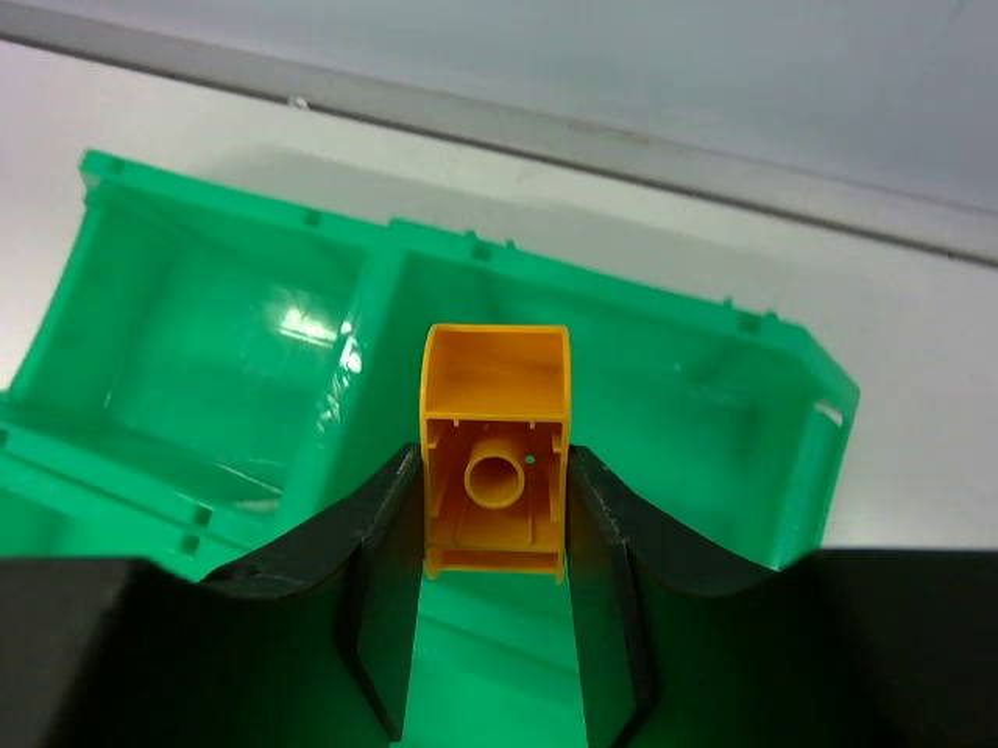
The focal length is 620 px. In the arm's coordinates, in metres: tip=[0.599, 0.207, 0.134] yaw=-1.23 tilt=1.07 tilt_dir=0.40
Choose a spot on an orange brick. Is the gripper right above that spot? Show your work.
Orange brick: at (496, 366)
Where the gripper would land: (493, 457)
Error right in the image ≈ 0.001 m
Error up in the image ≈ 0.022 m
Image right, in the arm's axes = (cos(yaw), sin(yaw)) = (cos(-1.23), sin(-1.23)) = (0.334, -0.942)
Image up, in the arm's axes = (-sin(yaw), cos(yaw)) = (0.942, 0.334)
Move = error right × image right + error up × image up = 0.001 × (0.334, -0.942) + 0.022 × (0.942, 0.334) = (0.021, 0.006) m
Goal = tip + move = (0.599, 0.207) + (0.021, 0.006) = (0.620, 0.213) m
Distance to move = √(0.021² + 0.006²) = 0.022 m
Lined up (within 0.02 m)? 0.022 ≥ 0.02, so no
